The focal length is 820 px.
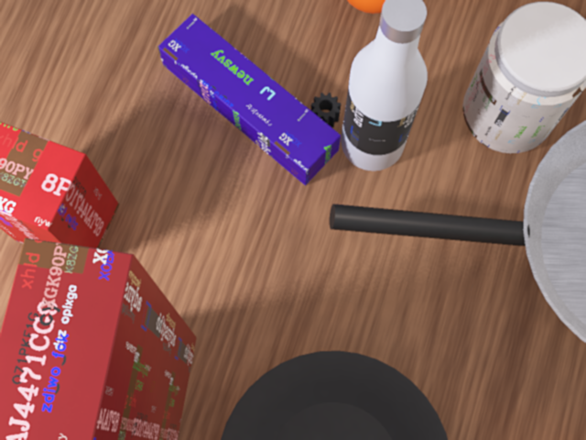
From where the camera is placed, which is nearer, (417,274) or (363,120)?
(363,120)

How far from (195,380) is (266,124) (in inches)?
9.26

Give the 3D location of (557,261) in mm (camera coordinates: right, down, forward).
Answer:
(238, 37, 738)

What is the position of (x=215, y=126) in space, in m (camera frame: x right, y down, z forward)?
(-0.074, -0.088, 0.780)

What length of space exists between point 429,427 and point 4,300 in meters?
0.388

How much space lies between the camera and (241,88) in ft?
2.458

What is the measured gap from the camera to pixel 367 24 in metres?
0.811

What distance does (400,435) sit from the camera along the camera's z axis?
69.2cm

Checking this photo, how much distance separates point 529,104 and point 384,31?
0.170 metres

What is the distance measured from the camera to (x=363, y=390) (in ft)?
2.296

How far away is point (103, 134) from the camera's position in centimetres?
77.8

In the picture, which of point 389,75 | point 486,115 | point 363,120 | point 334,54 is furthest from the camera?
point 334,54

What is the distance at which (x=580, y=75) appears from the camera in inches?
25.55

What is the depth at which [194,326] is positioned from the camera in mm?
726

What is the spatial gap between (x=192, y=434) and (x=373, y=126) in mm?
301

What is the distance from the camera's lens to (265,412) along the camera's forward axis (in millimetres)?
693

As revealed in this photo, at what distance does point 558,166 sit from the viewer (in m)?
0.744

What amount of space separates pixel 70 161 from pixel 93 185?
47 millimetres

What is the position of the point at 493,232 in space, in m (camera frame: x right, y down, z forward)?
(0.170, 0.011, 0.699)

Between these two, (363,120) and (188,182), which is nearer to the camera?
(363,120)

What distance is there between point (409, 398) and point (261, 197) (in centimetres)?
22.4

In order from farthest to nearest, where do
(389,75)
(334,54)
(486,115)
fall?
(334,54)
(486,115)
(389,75)
